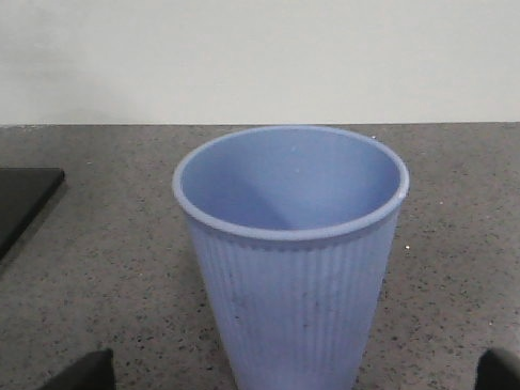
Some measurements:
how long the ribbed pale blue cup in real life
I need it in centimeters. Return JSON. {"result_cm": 11.1}
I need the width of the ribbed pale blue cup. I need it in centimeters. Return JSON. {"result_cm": 7.0}
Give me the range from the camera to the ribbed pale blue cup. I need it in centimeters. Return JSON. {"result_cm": 22.1}
